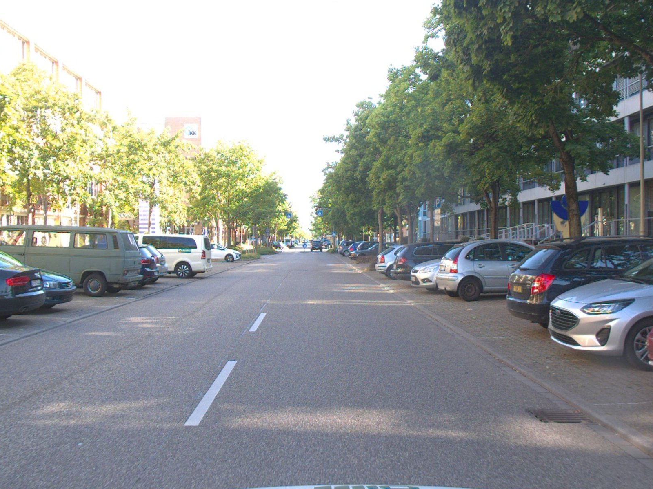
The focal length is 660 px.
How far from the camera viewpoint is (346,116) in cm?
4684

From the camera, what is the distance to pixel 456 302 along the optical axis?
53.8ft

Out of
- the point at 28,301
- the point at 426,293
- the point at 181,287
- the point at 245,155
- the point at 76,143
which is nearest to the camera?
the point at 28,301

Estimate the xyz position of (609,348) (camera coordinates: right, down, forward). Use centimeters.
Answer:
(336, 117, 781)

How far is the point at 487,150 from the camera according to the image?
23.1 m

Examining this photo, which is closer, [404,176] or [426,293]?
[426,293]

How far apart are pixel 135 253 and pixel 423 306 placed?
29.8 feet

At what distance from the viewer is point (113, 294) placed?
65.2 ft

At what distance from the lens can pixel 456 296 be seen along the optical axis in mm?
17993

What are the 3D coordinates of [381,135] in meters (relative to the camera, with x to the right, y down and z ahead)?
(2.58, -4.89, 30.80)

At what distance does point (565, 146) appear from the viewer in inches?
909

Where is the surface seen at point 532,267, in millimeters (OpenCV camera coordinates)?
(3294, 346, 10490)

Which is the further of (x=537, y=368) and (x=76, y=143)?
(x=76, y=143)

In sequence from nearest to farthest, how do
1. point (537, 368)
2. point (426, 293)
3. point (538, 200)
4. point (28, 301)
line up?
point (537, 368), point (28, 301), point (426, 293), point (538, 200)

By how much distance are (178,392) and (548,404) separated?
12.2 ft

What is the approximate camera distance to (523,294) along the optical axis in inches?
418

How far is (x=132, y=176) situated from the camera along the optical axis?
44.2m

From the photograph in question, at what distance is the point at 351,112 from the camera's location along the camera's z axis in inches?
1806

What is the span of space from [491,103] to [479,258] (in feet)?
17.2

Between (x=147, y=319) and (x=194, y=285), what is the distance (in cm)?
997

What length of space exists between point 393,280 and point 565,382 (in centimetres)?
1803

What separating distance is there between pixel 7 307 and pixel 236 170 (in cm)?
4483

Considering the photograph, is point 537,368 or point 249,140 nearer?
point 537,368
